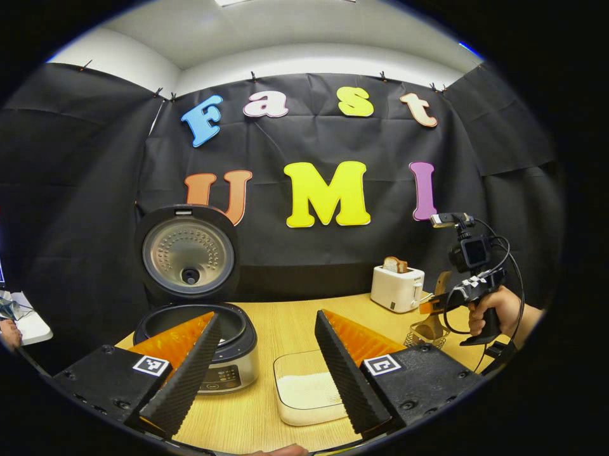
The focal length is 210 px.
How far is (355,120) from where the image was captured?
0.756 m

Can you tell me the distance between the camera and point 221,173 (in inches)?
30.66

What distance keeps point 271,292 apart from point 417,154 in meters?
0.907

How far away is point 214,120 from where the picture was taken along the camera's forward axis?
0.796 metres

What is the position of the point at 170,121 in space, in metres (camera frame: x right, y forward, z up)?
(-0.694, 0.773, 0.672)

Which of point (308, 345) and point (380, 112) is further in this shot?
point (380, 112)

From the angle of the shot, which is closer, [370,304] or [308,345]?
[308,345]

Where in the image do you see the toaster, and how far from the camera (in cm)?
(396,288), 57.7 cm

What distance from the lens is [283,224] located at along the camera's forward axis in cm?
76.0

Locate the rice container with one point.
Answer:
(306, 392)

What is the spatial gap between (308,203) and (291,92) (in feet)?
2.133

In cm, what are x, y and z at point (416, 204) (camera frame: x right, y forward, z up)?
(46.4, 73.7, 10.6)

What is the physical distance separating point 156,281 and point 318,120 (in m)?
0.876

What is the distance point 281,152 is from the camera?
772 mm

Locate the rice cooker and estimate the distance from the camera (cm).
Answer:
(237, 356), 20.1 cm

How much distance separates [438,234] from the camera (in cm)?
77.0

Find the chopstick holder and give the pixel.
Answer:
[421, 333]

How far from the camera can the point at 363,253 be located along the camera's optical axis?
2.482ft

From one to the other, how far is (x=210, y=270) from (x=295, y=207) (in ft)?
1.497

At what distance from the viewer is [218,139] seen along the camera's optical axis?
789 millimetres
